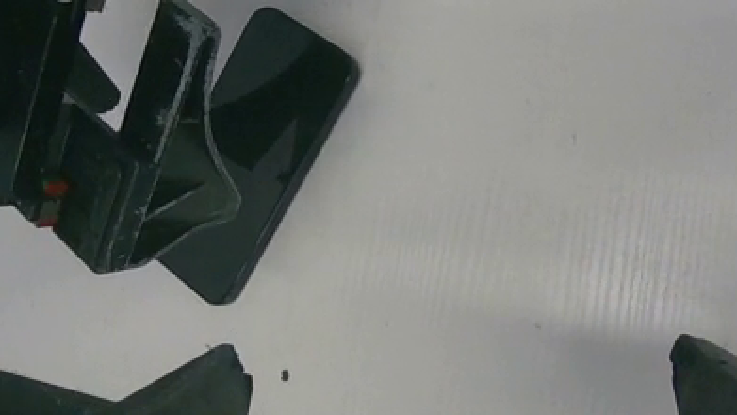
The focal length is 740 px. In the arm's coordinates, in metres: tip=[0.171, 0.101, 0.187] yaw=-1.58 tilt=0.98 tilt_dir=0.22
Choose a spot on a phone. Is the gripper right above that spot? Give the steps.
Phone: at (285, 85)
Spot straight below the gripper: (599, 329)
Gap right in the picture ~ -0.152 m
Gap up in the picture ~ 0.120 m
Picture right, in the arm's axes = (cos(yaw), sin(yaw)) = (cos(-1.58), sin(-1.58)) = (-0.009, -1.000)
Picture up, in the arm's axes = (-sin(yaw), cos(yaw)) = (1.000, -0.009)
Move = gap right * picture right + gap up * picture up = -0.152 * (-0.009, -1.000) + 0.120 * (1.000, -0.009) = (0.121, 0.151) m
New position = tip + move = (0.171, 0.101) + (0.121, 0.151) = (0.292, 0.252) m
Distance to move = sqrt(0.121**2 + 0.151**2) = 0.193 m
Lined up (within 0.02 m)? 0.193 >= 0.02, so no
